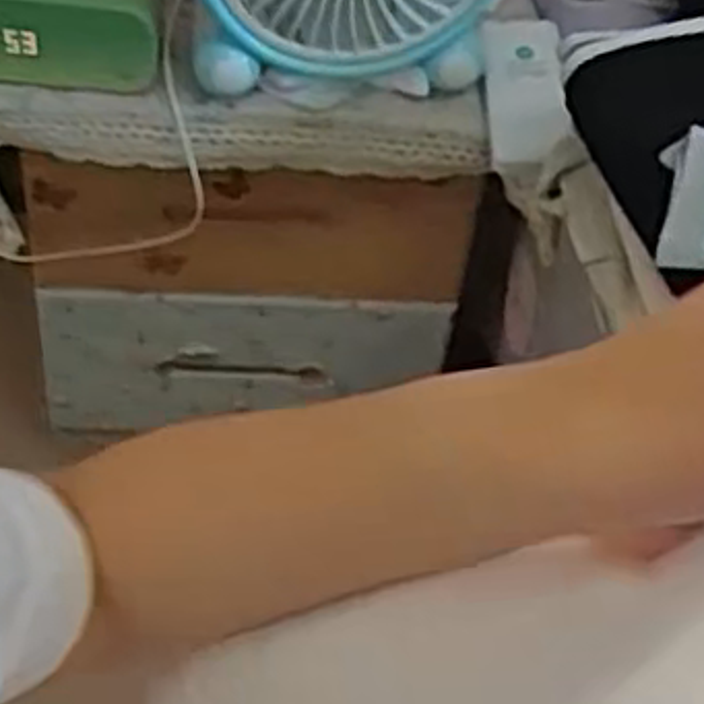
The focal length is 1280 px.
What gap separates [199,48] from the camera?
80.2cm

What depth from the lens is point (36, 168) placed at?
2.876ft

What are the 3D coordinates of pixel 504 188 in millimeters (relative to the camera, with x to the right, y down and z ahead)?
(105, -112, 891)

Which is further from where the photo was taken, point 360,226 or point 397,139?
point 360,226

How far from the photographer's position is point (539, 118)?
868 mm

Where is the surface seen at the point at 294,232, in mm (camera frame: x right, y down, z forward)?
(-43, -89, 954)

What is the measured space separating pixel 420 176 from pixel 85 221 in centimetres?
24.1

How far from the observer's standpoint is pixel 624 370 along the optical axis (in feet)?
0.855

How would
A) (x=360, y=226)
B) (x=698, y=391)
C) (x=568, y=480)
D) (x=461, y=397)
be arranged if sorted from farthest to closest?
(x=360, y=226), (x=461, y=397), (x=568, y=480), (x=698, y=391)

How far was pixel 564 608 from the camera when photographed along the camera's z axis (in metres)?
0.320

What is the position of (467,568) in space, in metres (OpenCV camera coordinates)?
(0.031, 0.058, 0.343)

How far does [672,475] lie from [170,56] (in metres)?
0.626

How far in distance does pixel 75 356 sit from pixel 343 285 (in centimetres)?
23.1

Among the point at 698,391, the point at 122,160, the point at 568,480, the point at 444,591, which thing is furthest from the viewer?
the point at 122,160

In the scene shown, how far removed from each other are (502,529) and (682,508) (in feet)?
0.183

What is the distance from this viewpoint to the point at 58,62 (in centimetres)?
80.2

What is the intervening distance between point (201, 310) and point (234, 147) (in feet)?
0.658

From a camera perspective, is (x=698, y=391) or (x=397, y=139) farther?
(x=397, y=139)

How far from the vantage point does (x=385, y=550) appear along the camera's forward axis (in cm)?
35.0

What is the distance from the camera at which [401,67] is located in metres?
0.837

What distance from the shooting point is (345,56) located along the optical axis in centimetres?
83.0

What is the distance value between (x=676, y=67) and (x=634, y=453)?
1.770 feet
